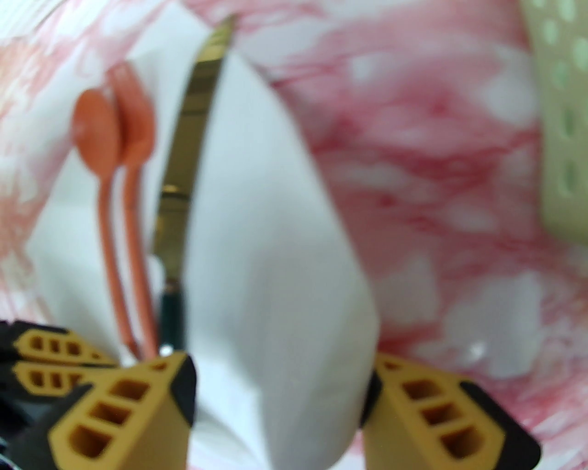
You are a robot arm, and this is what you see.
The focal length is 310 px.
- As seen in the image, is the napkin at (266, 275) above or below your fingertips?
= above
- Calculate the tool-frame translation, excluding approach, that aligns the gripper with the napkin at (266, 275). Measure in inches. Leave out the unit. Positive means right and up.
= (-0.2, 0.9)
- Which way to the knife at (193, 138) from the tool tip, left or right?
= left
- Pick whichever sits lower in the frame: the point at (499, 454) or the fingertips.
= the point at (499, 454)
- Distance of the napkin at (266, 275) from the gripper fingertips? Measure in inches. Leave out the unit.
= 1.3
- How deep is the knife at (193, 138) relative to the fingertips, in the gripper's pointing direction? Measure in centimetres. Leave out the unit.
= 5.5
